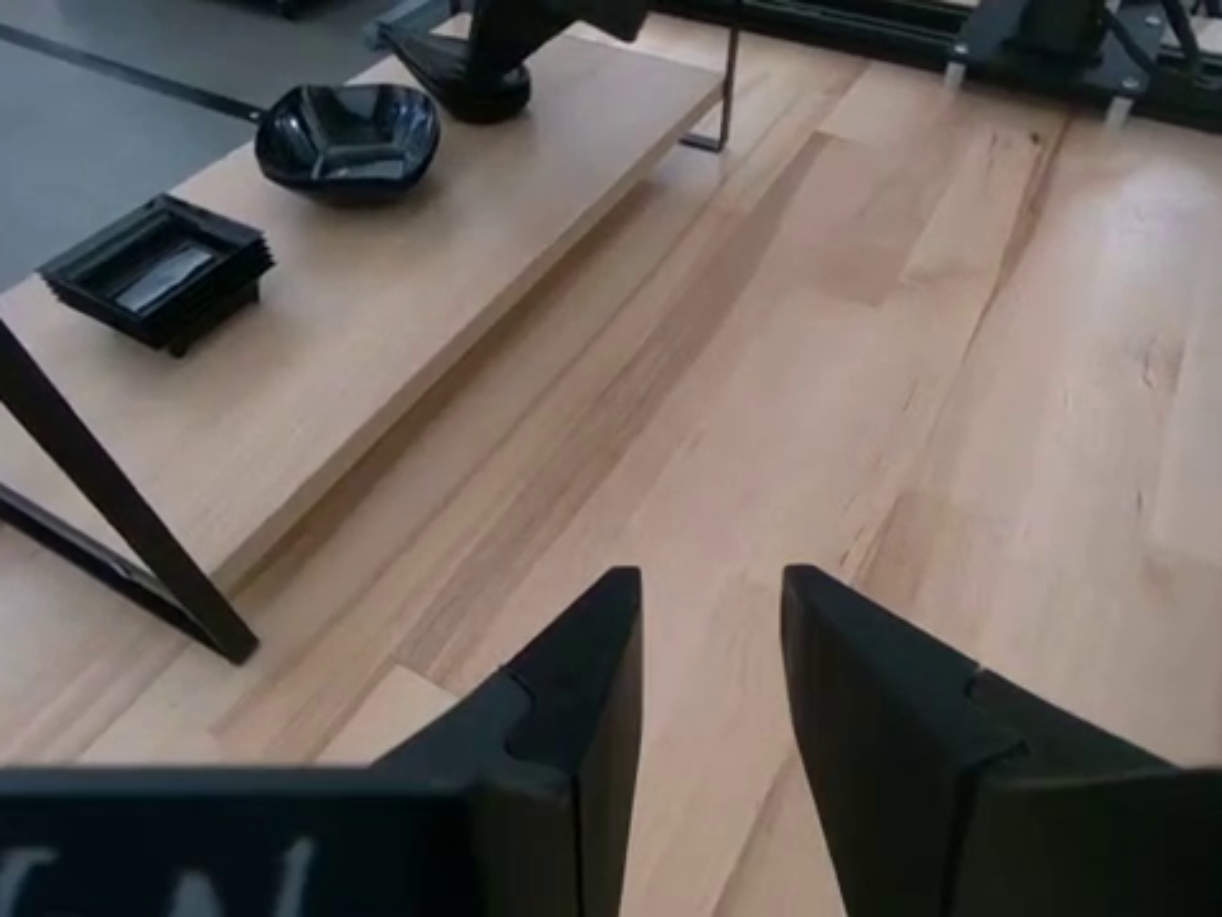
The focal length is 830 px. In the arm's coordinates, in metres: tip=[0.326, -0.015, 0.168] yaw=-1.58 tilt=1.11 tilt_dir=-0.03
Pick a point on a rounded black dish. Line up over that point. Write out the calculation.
Rounded black dish: at (344, 149)
Spot straight below the gripper: below the picture
Gap right in the picture ≈ -0.149 m
Gap up in the picture ≈ 0.313 m
Picture right, in the arm's axes = (cos(yaw), sin(yaw)) = (cos(-1.58), sin(-1.58)) = (-0.009, -1.000)
Picture up, in the arm's axes = (-sin(yaw), cos(yaw)) = (1.000, -0.009)
Move = gap right × picture right + gap up × picture up = -0.149 × (-0.009, -1.000) + 0.313 × (1.000, -0.009) = (0.314, 0.146) m
New position = tip + move = (0.326, -0.015) + (0.314, 0.146) = (0.640, 0.131) m
Length of the move = √(0.314² + 0.146²) = 0.346 m
Lined up already (within 0.02 m)? 0.346 ≥ 0.02, so no
